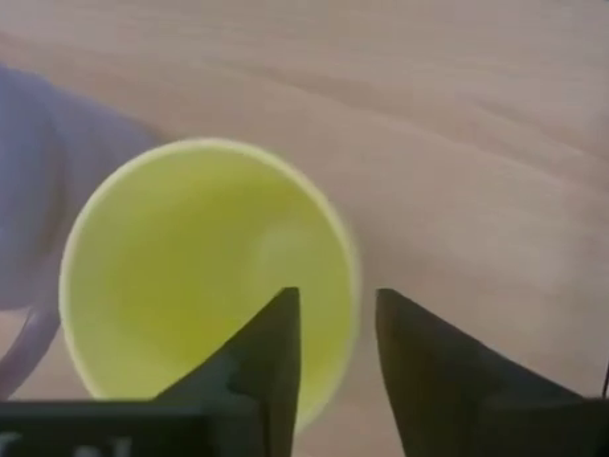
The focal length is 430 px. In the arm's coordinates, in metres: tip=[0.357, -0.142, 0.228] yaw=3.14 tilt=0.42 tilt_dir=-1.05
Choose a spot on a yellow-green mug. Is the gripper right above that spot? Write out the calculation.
Yellow-green mug: at (152, 300)
Spot straight below the gripper: (371, 280)
Offset right in the picture ≈ -0.071 m
Offset up in the picture ≈ -0.003 m
Picture right, in the arm's axes = (cos(yaw), sin(yaw)) = (cos(3.14), sin(3.14)) = (-1.000, 0.002)
Picture up, in the arm's axes = (-sin(yaw), cos(yaw)) = (-0.002, -1.000)
Move = offset right · picture right + offset up · picture up = -0.071 · (-1.000, 0.002) + (-0.003) · (-0.002, -1.000) = (0.071, 0.003) m
New position = tip + move = (0.357, -0.142) + (0.071, 0.003) = (0.428, -0.139) m
Distance to move = √(0.071² + 0.003²) = 0.071 m
Lined up (within 0.02 m)? 0.071 ≥ 0.02, so no
